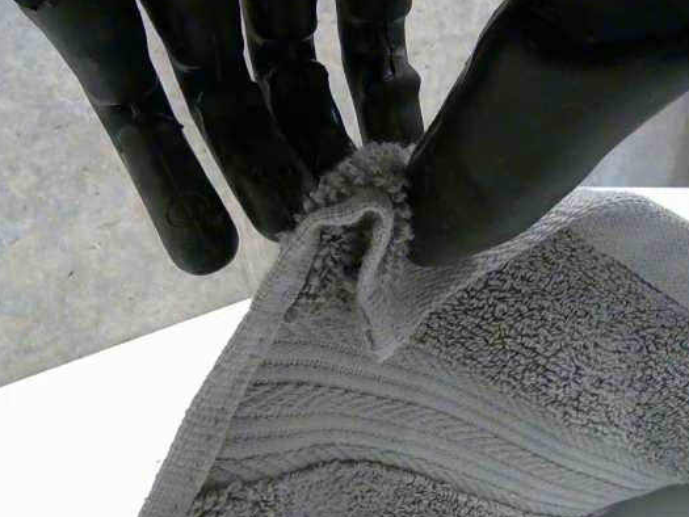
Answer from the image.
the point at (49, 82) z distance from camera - 0.56 m
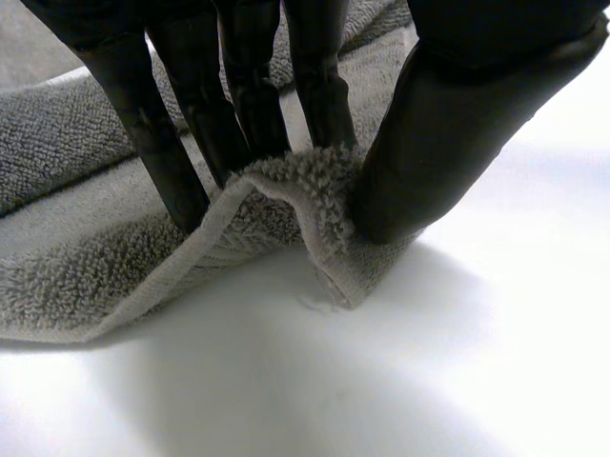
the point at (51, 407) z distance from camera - 0.17 m
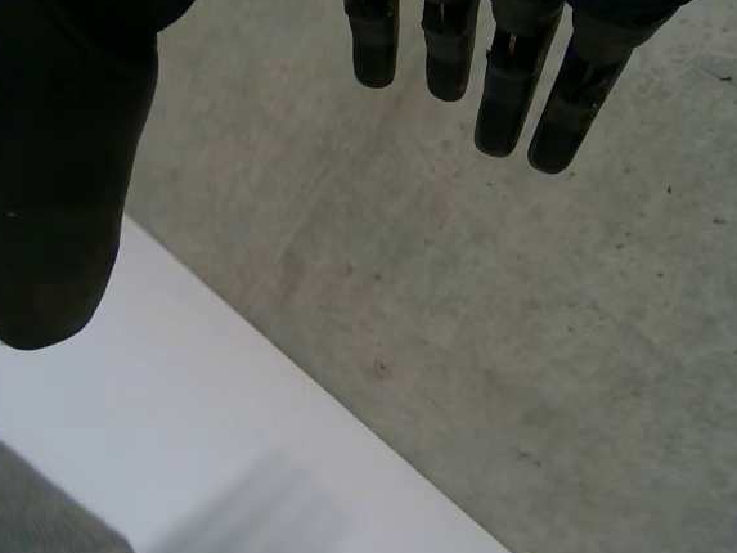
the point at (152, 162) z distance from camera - 0.76 m
